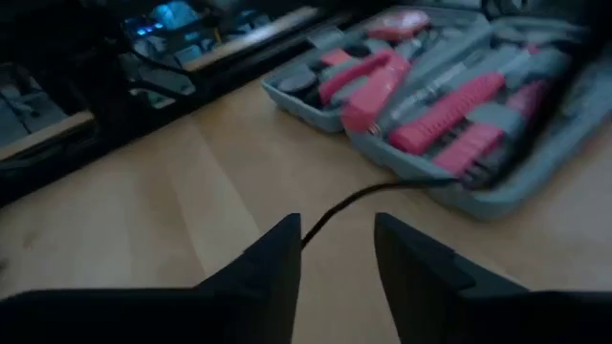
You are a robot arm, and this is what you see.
closest between the spot at pixel x=295, y=248 and the spot at pixel x=44, y=213:
spot at pixel x=295, y=248
closest between the spot at pixel x=447, y=24 and the spot at pixel x=179, y=221:
spot at pixel x=179, y=221
estimated depth of the spot at pixel x=98, y=244 (mm):
233
the spot at pixel x=331, y=114 depth value (mm):
237
depth of the spot at pixel x=100, y=228 (mm):
246
measured distance the spot at pixel x=98, y=244 to the spot at pixel x=100, y=228 (mm):
17
